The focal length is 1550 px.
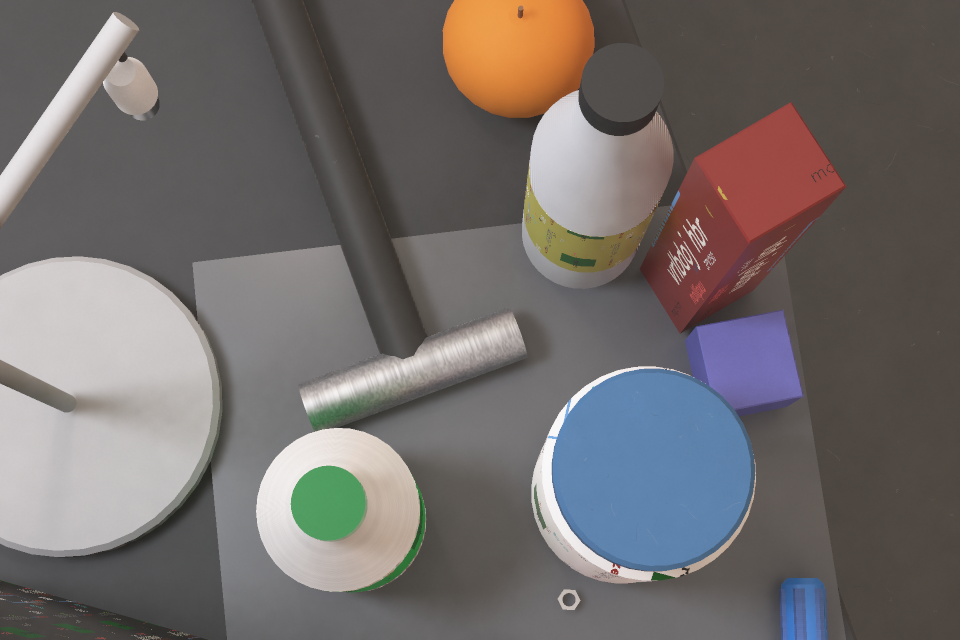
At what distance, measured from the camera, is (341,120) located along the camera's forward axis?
77.7 cm

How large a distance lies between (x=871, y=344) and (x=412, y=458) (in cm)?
100.6

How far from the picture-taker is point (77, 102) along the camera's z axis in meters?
0.52

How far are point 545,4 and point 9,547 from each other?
366 millimetres

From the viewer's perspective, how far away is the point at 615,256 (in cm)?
71.9

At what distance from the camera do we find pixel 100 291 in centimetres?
76.8

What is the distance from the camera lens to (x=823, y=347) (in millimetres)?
1664

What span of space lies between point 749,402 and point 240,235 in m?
0.27

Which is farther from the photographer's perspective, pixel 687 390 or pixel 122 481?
pixel 122 481

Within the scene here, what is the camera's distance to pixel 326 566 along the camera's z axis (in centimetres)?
64.8

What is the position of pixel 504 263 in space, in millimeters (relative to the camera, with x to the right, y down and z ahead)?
(12, -29, 786)

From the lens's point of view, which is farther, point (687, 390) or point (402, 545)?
point (402, 545)

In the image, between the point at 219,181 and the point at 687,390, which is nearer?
the point at 687,390

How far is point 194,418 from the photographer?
2.485ft

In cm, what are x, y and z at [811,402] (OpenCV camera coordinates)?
(35.3, 8.8, 165.4)

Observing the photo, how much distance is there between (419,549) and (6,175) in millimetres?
309

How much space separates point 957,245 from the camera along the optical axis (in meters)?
1.68
